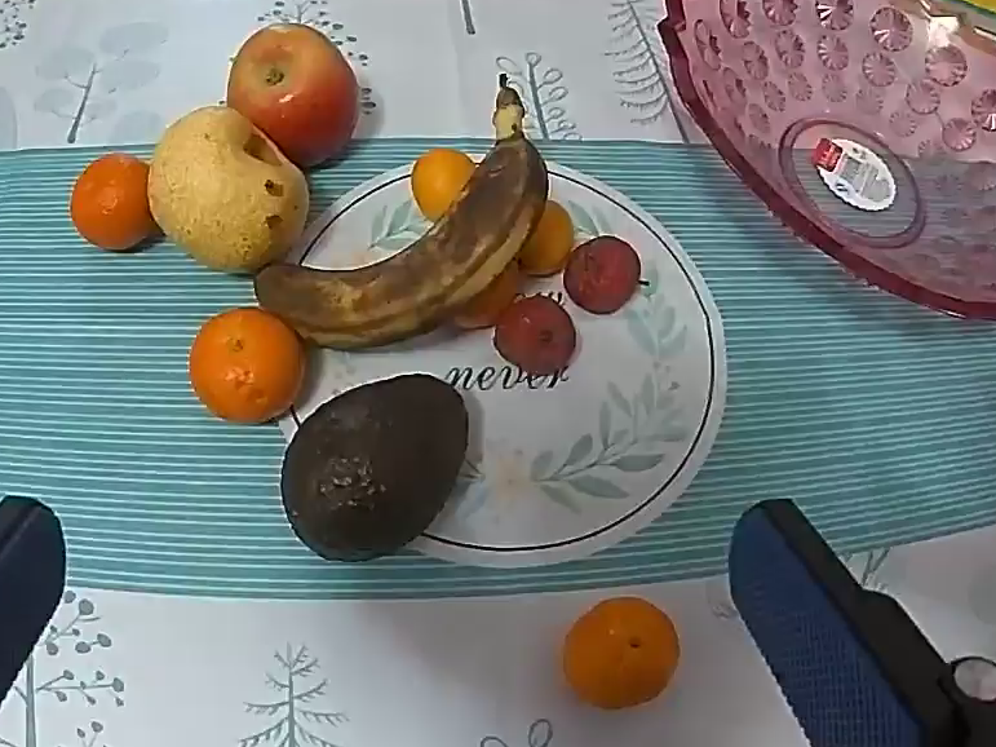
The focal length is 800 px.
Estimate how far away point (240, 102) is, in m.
0.36
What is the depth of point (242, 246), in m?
0.32
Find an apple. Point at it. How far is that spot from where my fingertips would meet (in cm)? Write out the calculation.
Where the fingertips would meet: at (386, 487), depth ≈ 13.1 cm
Apple: at (288, 78), depth ≈ 35.8 cm
Forward = object depth - fingertip depth = 35.8 - 13.1 = 22.7 cm
Right of the fingertips ≈ -4.5 cm
Down from the fingertips ≈ -12.8 cm
Total distance = sqrt(forward^2 + right^2 + down^2) = sqrt(22.7^2 + (-4.5)^2 + (-12.8)^2) = 26.4 cm
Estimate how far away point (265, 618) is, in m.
0.27
